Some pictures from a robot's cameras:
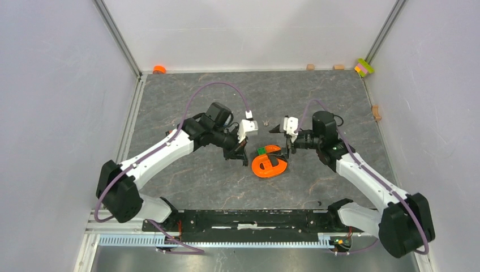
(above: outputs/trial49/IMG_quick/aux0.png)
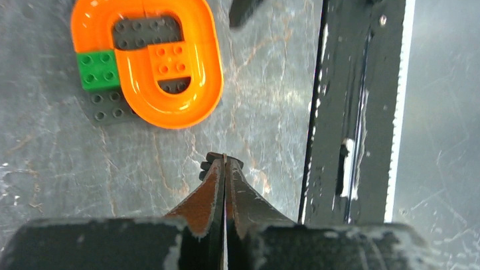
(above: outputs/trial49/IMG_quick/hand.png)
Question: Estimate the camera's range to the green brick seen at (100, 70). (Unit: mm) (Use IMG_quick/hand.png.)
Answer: Its depth is about 250 millimetres.

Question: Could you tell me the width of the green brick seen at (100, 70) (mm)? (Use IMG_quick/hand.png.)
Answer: Approximately 31 millimetres.

